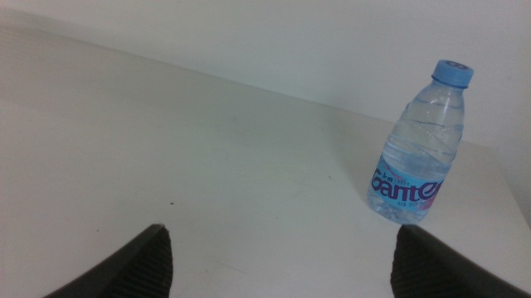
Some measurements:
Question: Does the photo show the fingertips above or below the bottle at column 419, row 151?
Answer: Below

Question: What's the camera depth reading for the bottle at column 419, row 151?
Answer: Approximately 0.351m

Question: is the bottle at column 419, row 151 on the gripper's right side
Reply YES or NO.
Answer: YES

